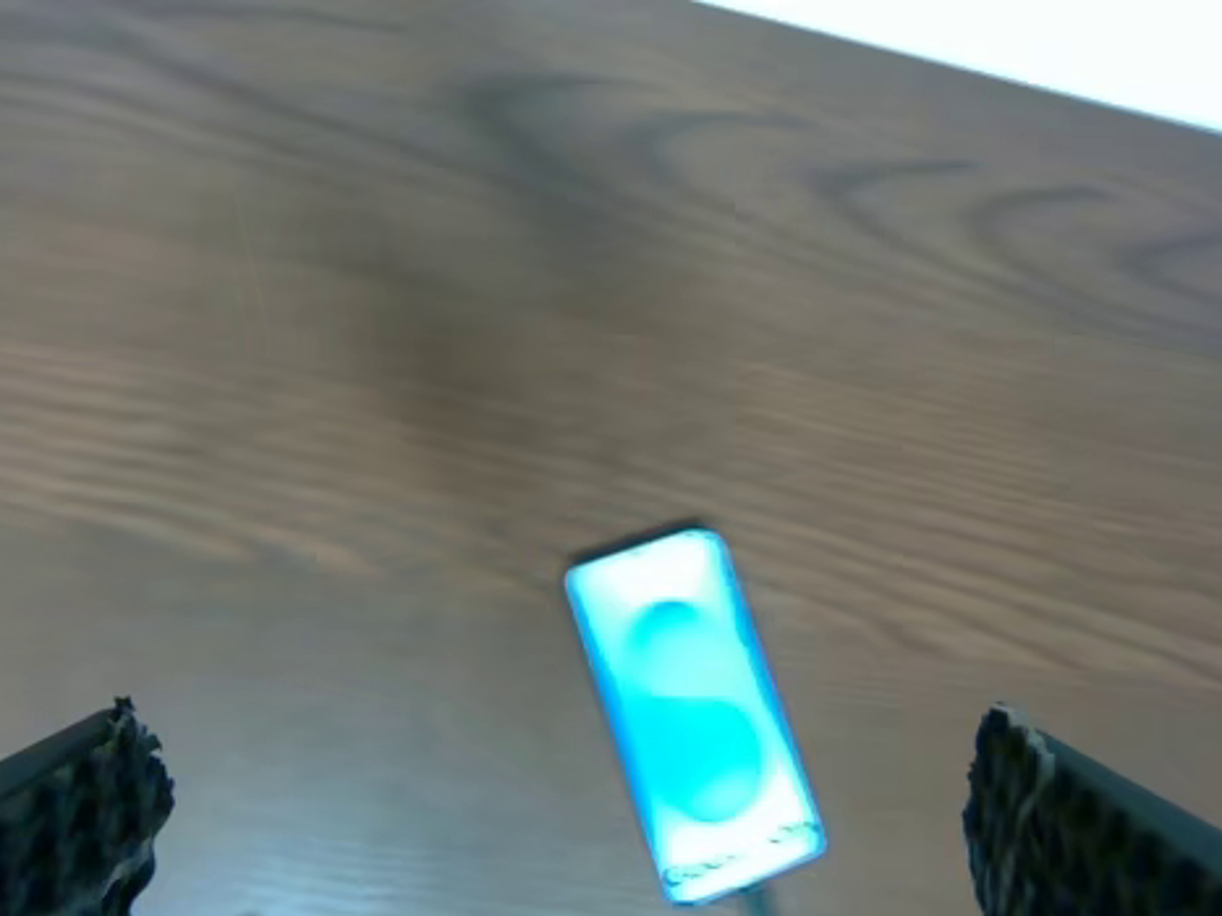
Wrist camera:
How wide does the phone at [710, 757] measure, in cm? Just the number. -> 8.1
